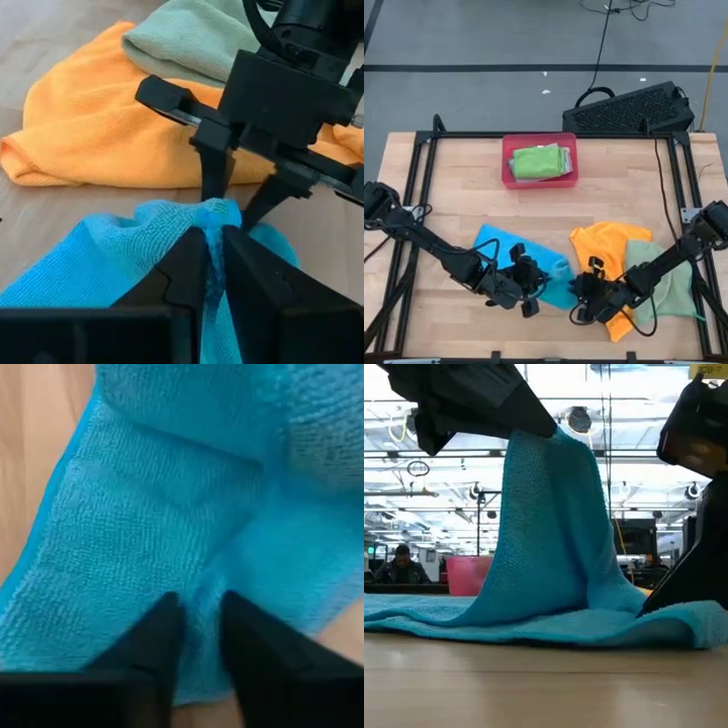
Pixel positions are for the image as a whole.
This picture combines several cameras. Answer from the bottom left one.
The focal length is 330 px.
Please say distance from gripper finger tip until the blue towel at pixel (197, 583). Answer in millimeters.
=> 7 mm
